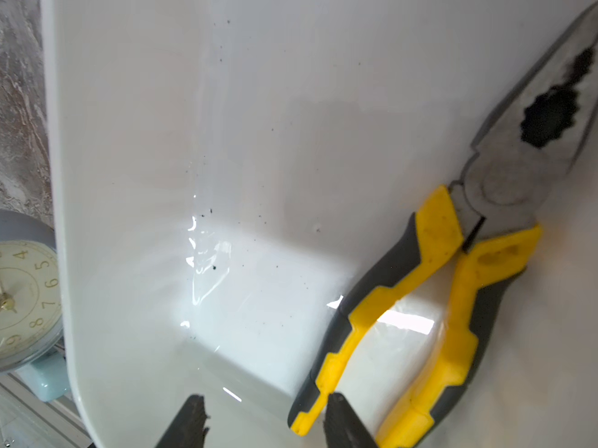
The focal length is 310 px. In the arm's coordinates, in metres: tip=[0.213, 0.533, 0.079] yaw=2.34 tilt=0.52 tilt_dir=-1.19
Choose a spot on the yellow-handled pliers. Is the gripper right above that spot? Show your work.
Yellow-handled pliers: at (505, 187)
Going straight down, the gripper lands at: (321, 336)
Error right in the picture ≈ 0.055 m
Error up in the picture ≈ 0.065 m
Picture right, in the arm's axes = (cos(yaw), sin(yaw)) = (cos(2.34), sin(2.34)) = (-0.696, 0.718)
Picture up, in the arm's axes = (-sin(yaw), cos(yaw)) = (-0.718, -0.696)
Move = error right × picture right + error up × picture up = 0.055 × (-0.696, 0.718) + 0.065 × (-0.718, -0.696) = (-0.085, -0.006) m
Target = tip + move = (0.213, 0.533) + (-0.085, -0.006) = (0.128, 0.527) m
Length of the move = √((-0.085)² + (-0.006)²) = 0.085 m
Lined up (within 0.02 m)? 0.085 ≥ 0.02, so no
